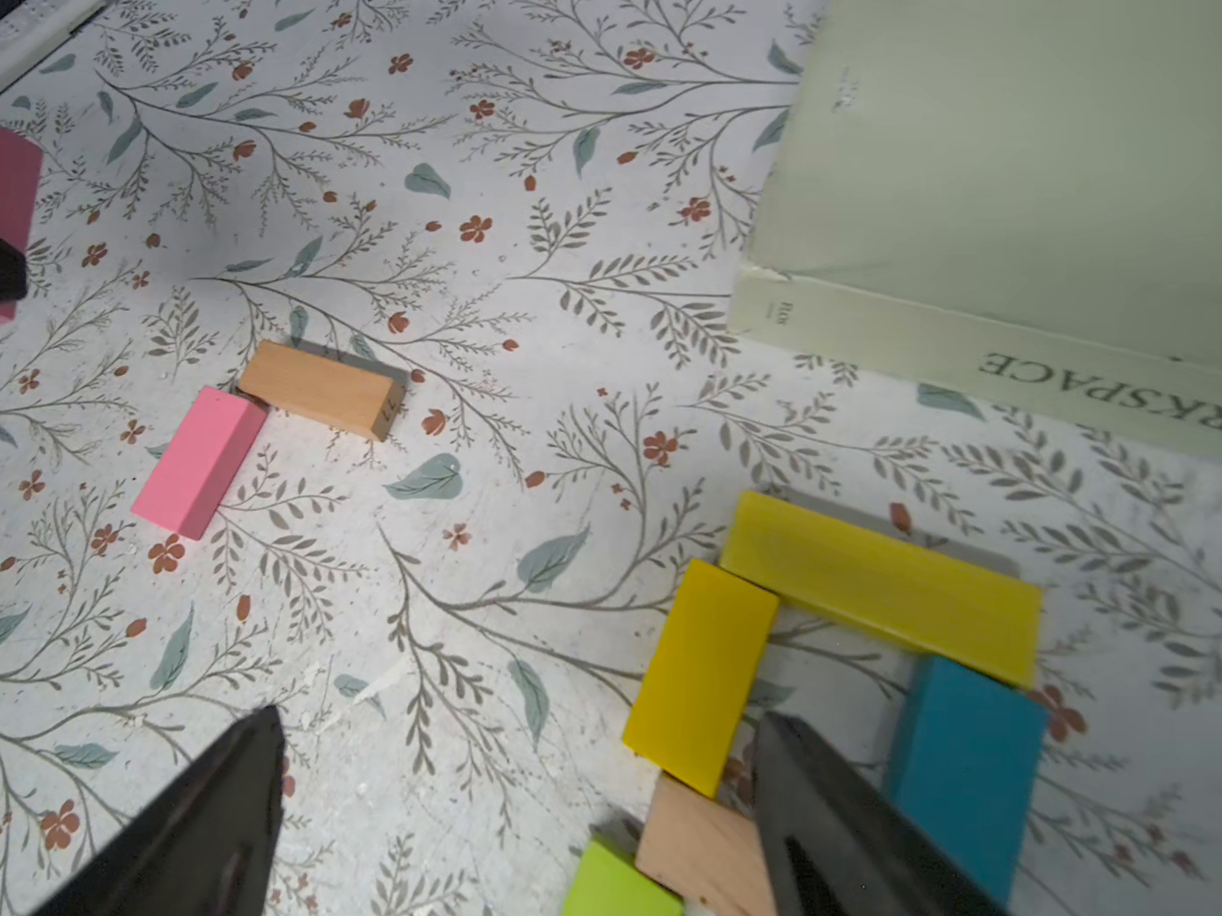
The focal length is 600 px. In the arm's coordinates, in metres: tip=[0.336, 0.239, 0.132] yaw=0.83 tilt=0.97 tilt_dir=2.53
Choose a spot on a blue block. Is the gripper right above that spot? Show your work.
Blue block: at (966, 752)
Spot straight below the gripper: (591, 754)
Gap right in the picture ≈ 0.108 m
Gap up in the picture ≈ 0.001 m
Picture right, in the arm's axes = (cos(yaw), sin(yaw)) = (cos(0.83), sin(0.83)) = (0.675, 0.738)
Picture up, in the arm's axes = (-sin(yaw), cos(yaw)) = (-0.738, 0.675)
Move = gap right × picture right + gap up × picture up = 0.108 × (0.675, 0.738) + 0.001 × (-0.738, 0.675) = (0.072, 0.080) m
Target = tip + move = (0.336, 0.239) + (0.072, 0.080) = (0.408, 0.319) m
Length of the move = √(0.072² + 0.080²) = 0.108 m
Lined up (within 0.02 m)? 0.108 ≥ 0.02, so no
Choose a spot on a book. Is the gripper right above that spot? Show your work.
Book: at (1083, 163)
Spot straight below the gripper: (591, 754)
Gap right in the picture ≈ 0.182 m
Gap up in the picture ≈ 0.169 m
Picture right, in the arm's axes = (cos(yaw), sin(yaw)) = (cos(0.83), sin(0.83)) = (0.675, 0.738)
Picture up, in the arm's axes = (-sin(yaw), cos(yaw)) = (-0.738, 0.675)
Move = gap right × picture right + gap up × picture up = 0.182 × (0.675, 0.738) + 0.169 × (-0.738, 0.675) = (-0.002, 0.248) m
Target = tip + move = (0.336, 0.239) + (-0.002, 0.248) = (0.334, 0.487) m
Length of the move = √((-0.002)² + 0.248²) = 0.248 m
Lined up (within 0.02 m)? 0.248 ≥ 0.02, so no
